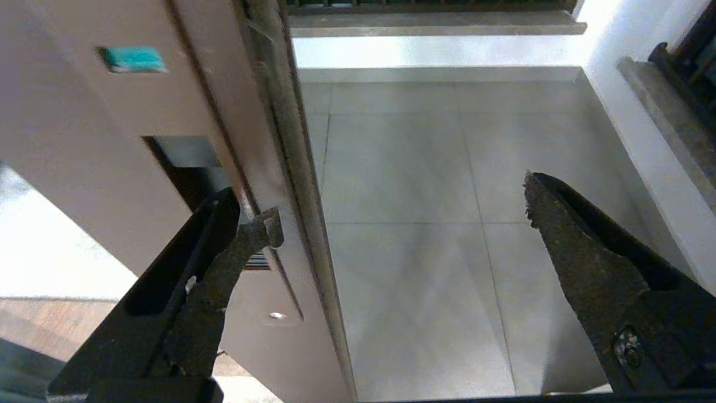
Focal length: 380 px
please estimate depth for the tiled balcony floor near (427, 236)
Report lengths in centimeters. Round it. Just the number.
129

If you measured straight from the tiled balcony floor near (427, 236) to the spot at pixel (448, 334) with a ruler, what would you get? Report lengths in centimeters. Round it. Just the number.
32

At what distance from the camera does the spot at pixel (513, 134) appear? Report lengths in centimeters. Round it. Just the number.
151

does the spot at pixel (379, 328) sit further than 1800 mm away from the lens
Nope

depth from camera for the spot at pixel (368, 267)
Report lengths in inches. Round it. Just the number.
49

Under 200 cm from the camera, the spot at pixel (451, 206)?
Yep

